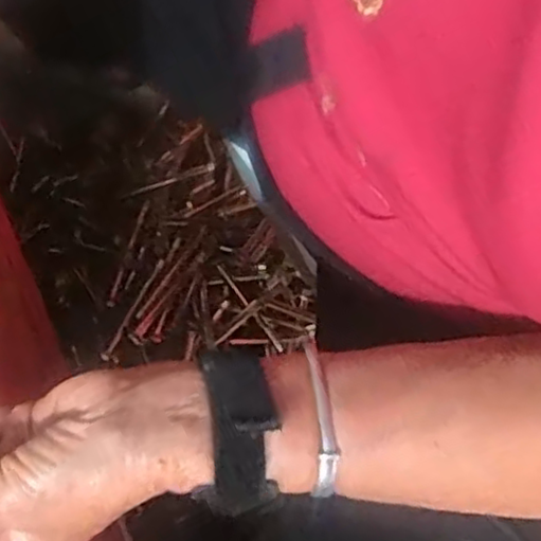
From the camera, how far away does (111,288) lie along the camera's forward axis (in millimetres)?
682

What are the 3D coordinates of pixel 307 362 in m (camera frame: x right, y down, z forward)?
(0.016, 0.041, 0.334)

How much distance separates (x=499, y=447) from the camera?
1.024ft

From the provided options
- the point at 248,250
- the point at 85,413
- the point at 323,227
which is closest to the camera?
the point at 85,413

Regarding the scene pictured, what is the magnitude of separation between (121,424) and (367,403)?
4.09 inches

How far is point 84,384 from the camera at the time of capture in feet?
1.04

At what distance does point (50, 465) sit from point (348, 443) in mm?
124

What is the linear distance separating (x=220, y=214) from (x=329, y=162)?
0.34 meters

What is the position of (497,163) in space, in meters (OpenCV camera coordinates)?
(0.081, -0.039, 0.270)

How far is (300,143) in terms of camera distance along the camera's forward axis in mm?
381

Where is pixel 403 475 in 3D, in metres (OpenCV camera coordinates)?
(0.055, 0.086, 0.318)

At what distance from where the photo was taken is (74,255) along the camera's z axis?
68.3 centimetres

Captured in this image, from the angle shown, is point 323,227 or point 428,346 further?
point 323,227

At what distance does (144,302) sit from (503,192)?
1.430 feet

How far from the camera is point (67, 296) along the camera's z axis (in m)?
0.68

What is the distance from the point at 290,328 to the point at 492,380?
0.41 meters

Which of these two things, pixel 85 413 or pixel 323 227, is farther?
pixel 323 227

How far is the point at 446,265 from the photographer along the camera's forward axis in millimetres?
335

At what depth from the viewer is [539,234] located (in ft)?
0.88

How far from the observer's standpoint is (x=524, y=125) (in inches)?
9.87

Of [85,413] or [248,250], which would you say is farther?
[248,250]

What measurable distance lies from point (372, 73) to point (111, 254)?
1.426 feet

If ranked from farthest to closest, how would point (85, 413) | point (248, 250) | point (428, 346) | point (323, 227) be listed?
point (248, 250), point (323, 227), point (428, 346), point (85, 413)
